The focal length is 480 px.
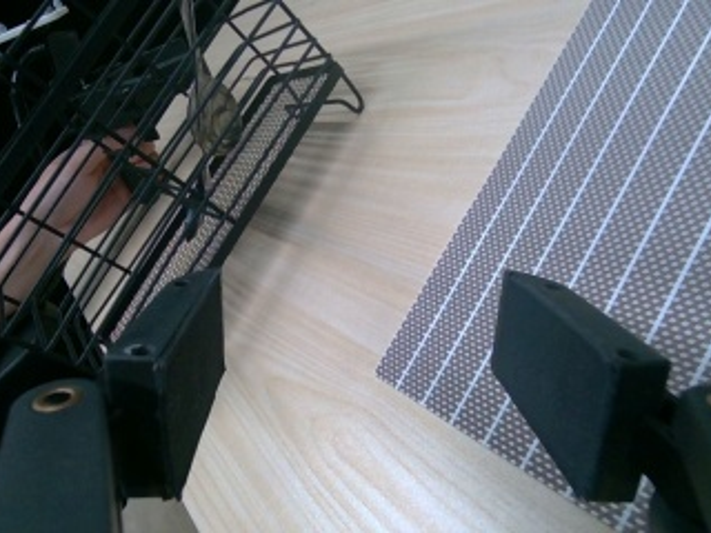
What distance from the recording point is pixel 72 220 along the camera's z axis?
38.6 cm

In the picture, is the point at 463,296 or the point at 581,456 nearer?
the point at 581,456

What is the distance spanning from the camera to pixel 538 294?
9.0 cm

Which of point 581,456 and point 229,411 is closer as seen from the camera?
point 581,456

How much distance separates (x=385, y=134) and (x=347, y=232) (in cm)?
6.0

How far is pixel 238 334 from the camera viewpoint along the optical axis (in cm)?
25.0

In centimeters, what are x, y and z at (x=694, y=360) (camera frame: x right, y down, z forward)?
(8.3, 2.3, 12.6)

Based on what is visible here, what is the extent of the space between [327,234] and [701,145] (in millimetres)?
150

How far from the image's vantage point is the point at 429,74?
257mm

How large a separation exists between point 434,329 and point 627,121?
9.6cm

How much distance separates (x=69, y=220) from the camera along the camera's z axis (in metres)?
0.39

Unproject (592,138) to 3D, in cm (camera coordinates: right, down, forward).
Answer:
(8.2, -4.5, 17.6)

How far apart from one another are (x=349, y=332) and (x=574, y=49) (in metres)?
0.15

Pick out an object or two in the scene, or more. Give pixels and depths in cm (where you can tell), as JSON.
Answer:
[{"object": "placemat", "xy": [643, 189], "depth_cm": 15.5}, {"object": "basket", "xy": [121, 143]}]

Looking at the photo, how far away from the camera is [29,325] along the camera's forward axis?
378mm

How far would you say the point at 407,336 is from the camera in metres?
0.18

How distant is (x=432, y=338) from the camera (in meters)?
0.18

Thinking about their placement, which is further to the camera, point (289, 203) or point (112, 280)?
point (112, 280)
